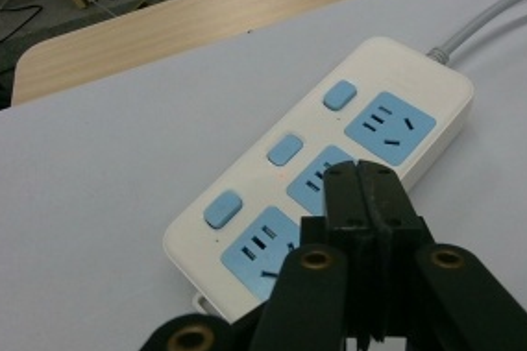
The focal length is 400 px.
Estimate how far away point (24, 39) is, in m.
1.382
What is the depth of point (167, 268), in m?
0.208
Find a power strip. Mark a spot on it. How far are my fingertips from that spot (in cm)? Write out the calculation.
Where the fingertips would meet: at (357, 193), depth ≈ 11.4 cm
Power strip: at (381, 113), depth ≈ 20.3 cm
Forward = object depth − fingertip depth = 20.3 − 11.4 = 8.9 cm
Right of the fingertips ≈ 2.0 cm
Down from the fingertips ≈ -3.4 cm
Distance = √(forward² + right² + down²) = √(8.9² + 2.0² + (-3.4)²) = 9.7 cm
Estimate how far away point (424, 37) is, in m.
0.268
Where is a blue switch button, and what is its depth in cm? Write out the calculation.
Pixel: (224, 207)
Edge pixels: (208, 223), (237, 194)
Span in the image = √((237 − 208)² + (223 − 194)²) = 41 px
Real span ≈ 1.8 cm
Depth = focal length × real span ÷ span in the image = 400 × 1.8 ÷ 41 = 17.6 cm
